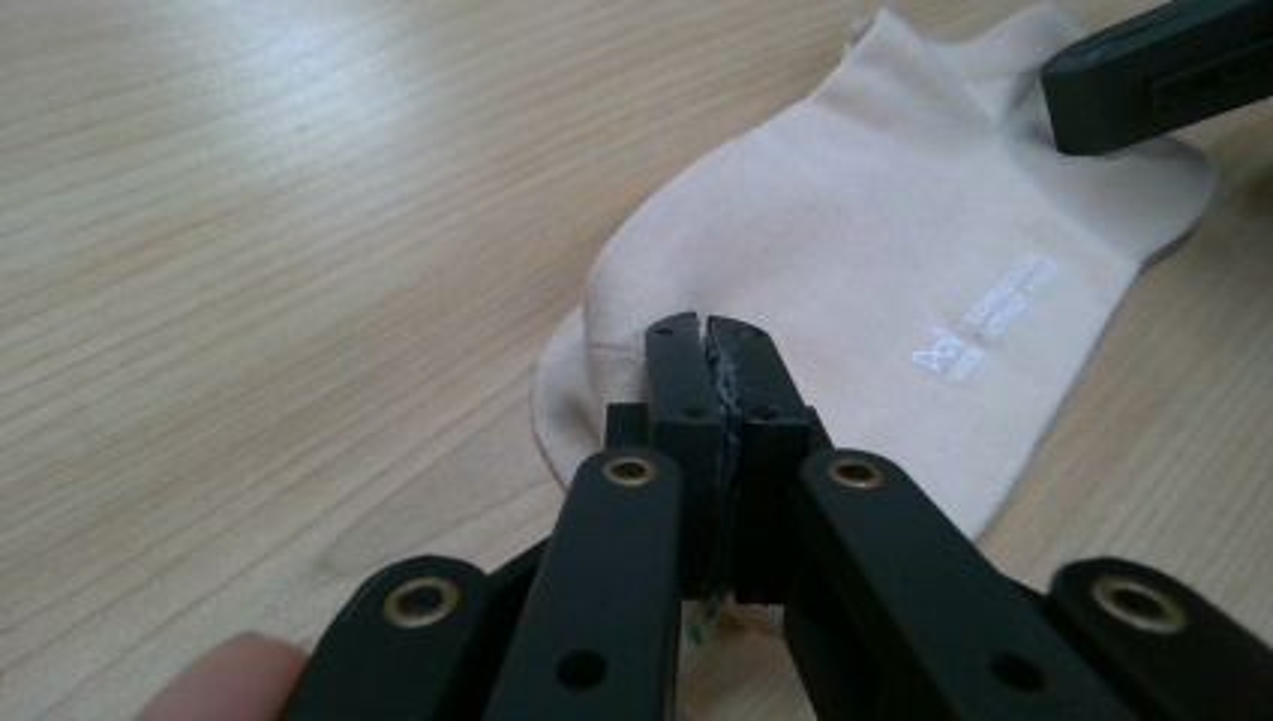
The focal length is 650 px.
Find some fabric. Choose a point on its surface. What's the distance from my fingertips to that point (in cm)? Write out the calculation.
Where the fingertips would meet: at (695, 398), depth ≈ 11.2 cm
Fabric: at (890, 229), depth ≈ 13.8 cm
Ahead = object depth − fingertip depth = 13.8 − 11.2 = 2.6 cm
Right of the fingertips ≈ 4.4 cm
Down from the fingertips ≈ -3.4 cm
Straight-line distance = √(ahead² + right² + down²) = √(2.6² + 4.4² + (-3.4)²) = 6.1 cm
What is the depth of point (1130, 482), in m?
0.126
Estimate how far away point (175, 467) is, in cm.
10.4
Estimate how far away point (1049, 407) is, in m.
0.127
